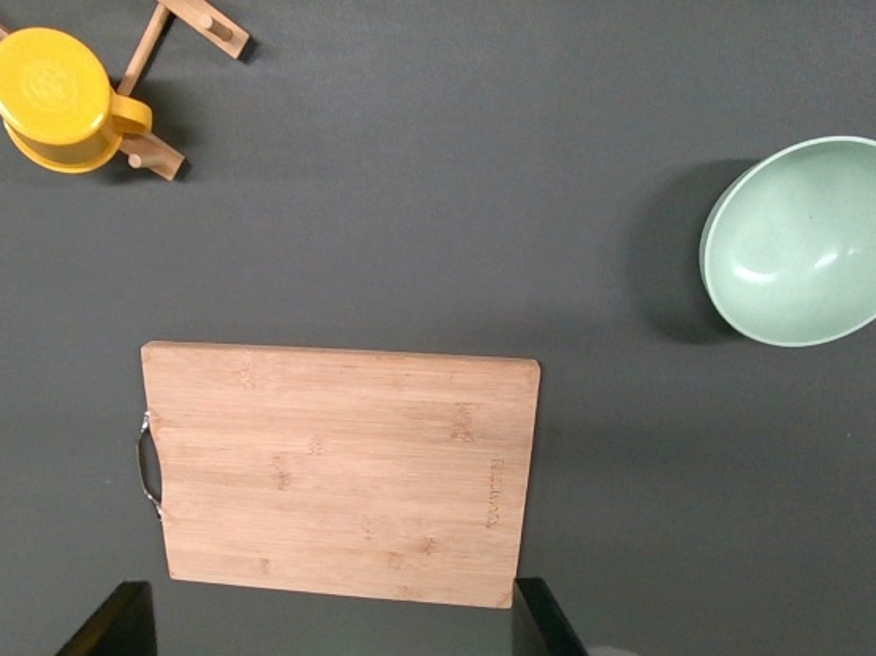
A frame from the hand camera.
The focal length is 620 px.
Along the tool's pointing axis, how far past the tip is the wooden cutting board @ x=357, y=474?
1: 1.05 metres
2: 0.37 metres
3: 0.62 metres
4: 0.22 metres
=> 2
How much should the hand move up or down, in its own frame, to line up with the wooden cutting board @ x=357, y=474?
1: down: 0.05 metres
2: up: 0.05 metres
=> 1
